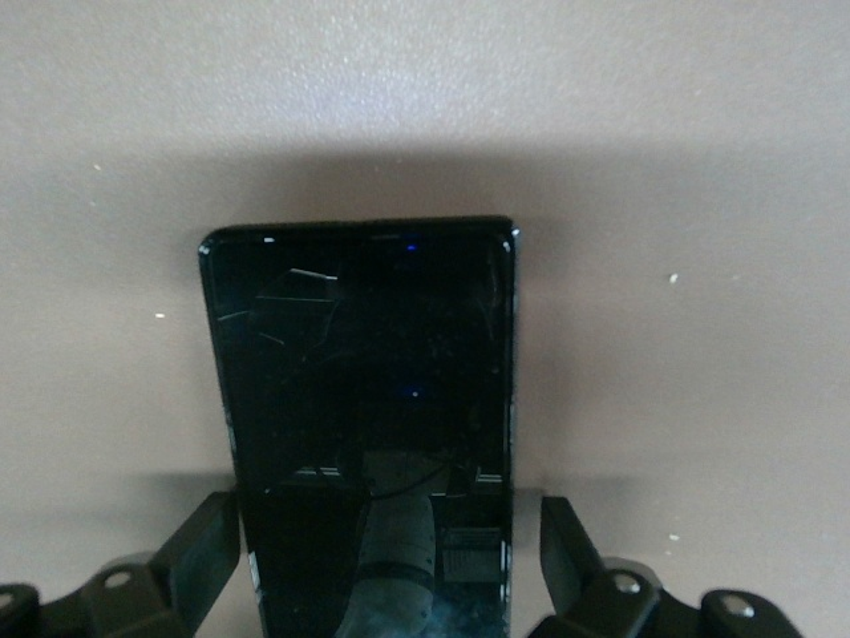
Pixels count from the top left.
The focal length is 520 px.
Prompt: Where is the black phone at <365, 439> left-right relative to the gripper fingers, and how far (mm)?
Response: left 5 millimetres

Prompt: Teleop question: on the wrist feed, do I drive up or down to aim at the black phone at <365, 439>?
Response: up

